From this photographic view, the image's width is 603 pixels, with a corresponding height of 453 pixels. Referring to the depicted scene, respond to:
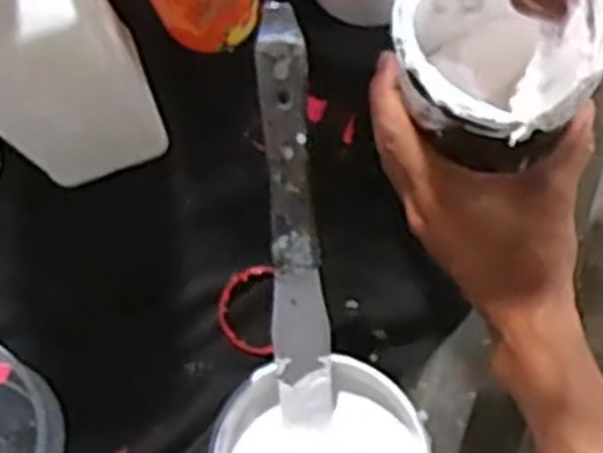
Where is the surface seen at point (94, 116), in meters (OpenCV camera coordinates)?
(-0.103, -0.055, 0.492)

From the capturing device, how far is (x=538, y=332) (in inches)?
18.15

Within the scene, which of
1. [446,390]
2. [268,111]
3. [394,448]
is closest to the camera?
[268,111]

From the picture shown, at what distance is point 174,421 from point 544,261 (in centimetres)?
23.3

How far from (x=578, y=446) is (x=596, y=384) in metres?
0.04

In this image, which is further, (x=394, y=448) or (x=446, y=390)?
(x=446, y=390)

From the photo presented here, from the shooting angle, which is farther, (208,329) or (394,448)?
(208,329)

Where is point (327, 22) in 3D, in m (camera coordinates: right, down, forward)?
(0.017, -0.128, 0.600)

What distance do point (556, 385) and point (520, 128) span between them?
127 mm

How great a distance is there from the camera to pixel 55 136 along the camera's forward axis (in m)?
0.51

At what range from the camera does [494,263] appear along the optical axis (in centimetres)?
47.8

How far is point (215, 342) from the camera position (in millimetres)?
560

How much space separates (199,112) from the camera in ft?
1.91

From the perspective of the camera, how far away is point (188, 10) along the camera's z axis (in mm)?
542

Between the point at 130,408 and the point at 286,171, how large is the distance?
0.19m

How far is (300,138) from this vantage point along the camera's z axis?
447 mm

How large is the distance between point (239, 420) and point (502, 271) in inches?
6.26

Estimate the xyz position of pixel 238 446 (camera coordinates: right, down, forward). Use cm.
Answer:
(-3.3, 11.6, 49.8)

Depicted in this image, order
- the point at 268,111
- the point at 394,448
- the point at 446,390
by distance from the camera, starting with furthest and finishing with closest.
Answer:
the point at 446,390
the point at 394,448
the point at 268,111

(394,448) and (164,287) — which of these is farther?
(164,287)

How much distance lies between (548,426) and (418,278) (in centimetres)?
14.9

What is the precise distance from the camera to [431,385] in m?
0.55

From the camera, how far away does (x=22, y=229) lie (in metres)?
0.58
